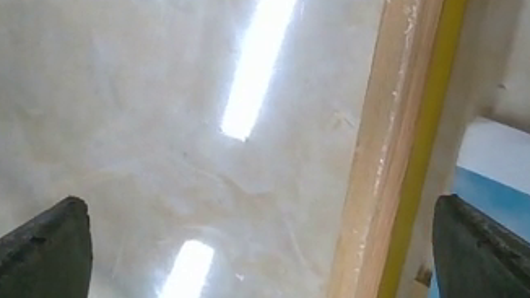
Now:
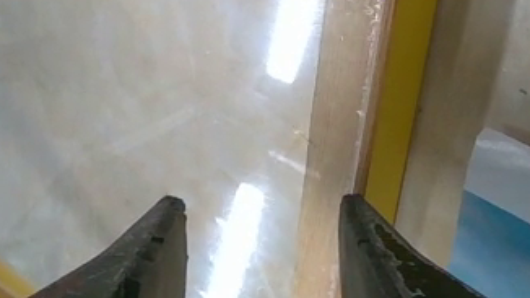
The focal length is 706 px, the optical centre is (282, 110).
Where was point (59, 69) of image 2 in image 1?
[47, 95]
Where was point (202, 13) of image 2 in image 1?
[213, 37]
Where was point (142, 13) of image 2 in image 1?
[148, 40]
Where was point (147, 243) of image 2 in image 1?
on the gripper
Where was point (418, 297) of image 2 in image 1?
on the gripper
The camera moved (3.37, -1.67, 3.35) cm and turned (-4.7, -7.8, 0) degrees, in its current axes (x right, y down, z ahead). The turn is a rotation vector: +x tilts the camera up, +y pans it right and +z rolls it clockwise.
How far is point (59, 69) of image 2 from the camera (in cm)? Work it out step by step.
Match in image 1: (47, 95)
Lens distortion: small
Without the rotation = (47, 95) rotated by (4.7, 7.8, 0) degrees = (149, 38)
Disparity in x = 149 - 59 = 90 px
Pixels from centre = 149 - 282 = -133 px
Depth = (focal length × move right - pixels from centre × move ahead) / disparity = (706 × 3.37 - (-133) × 3.35) / 90 = (2379.22 - (-445.55)) / 90 = 2824.77 / 90 = 31.4 cm
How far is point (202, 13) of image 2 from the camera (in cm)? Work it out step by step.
Match in image 1: (213, 37)
Lens distortion: small
Without the rotation = (213, 37) rotated by (4.7, 7.8, 0) degrees = (309, -22)
Disparity in x = 309 - 202 = 107 px
Pixels from centre = 309 - 282 = 27 px
Depth = (focal length × move right - pixels from centre × move ahead) / disparity = (706 × 3.37 - 27 × 3.35) / 107 = (2379.22 - 90.45) / 107 = 2288.77 / 107 = 21.4 cm
